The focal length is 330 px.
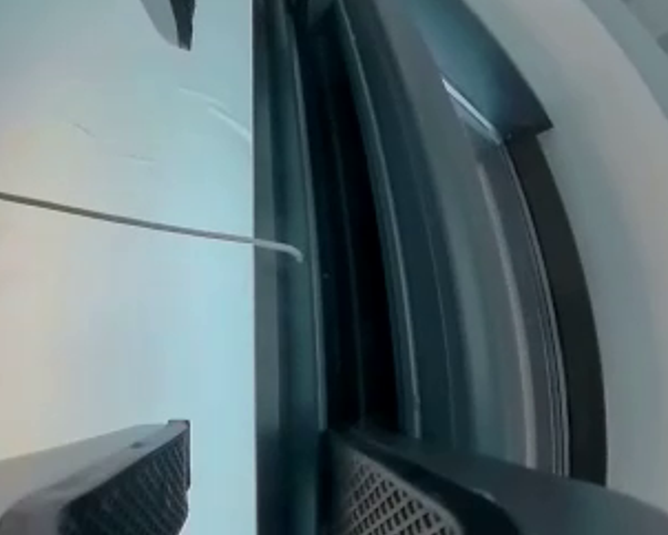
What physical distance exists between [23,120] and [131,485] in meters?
0.183

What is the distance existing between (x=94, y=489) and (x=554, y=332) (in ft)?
2.564

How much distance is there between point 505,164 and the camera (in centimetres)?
76.4

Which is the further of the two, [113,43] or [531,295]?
[531,295]

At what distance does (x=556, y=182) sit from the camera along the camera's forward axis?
0.730 metres

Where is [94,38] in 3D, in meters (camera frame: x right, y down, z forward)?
(-0.146, -0.152, 0.152)

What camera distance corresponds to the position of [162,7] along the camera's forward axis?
0.123 metres

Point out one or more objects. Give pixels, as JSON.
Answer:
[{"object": "bar", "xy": [288, 248]}]

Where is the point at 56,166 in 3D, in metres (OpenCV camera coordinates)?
(-0.138, -0.053, 0.128)

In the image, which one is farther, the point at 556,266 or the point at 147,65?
the point at 556,266

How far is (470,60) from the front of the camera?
552 mm

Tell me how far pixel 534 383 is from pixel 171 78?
0.747m

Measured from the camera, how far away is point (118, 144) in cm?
15.2

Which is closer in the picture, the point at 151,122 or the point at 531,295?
the point at 151,122

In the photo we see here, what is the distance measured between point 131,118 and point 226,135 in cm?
6.2

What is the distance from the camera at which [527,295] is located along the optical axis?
664 millimetres

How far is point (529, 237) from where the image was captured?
0.714 metres

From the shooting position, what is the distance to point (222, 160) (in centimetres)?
19.4
